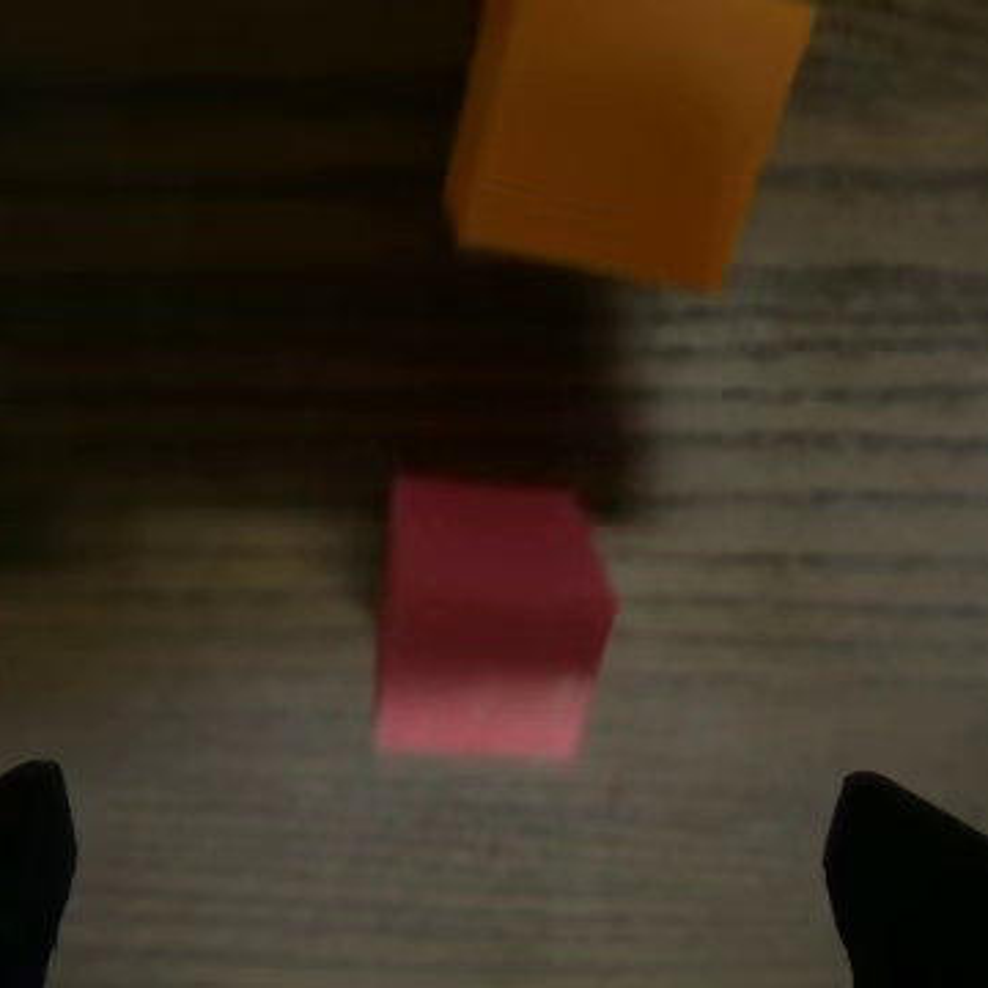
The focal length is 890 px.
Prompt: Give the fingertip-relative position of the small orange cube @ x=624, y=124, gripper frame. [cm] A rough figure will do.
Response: right by 2; up by 7; forward by 1

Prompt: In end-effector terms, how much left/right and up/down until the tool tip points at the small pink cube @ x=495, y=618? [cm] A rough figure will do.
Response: right by 1; up by 2

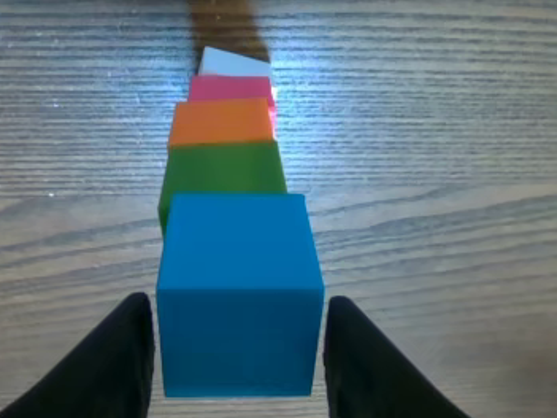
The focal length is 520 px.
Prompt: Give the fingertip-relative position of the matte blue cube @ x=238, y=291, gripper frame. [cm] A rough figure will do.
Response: left by 0; up by 2; back by 1

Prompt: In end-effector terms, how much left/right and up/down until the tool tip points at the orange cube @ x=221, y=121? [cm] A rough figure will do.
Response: left by 1; up by 2

